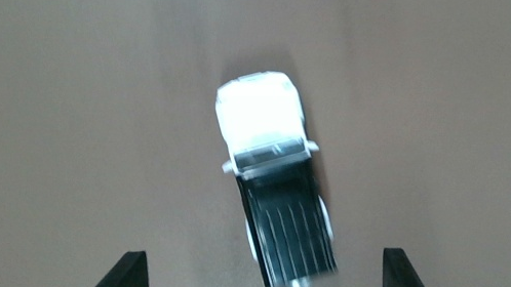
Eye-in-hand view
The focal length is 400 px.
Q: distance gripper fingertips→the white jeep toy located at 272,186 in inches? Number only.
A: 2.8
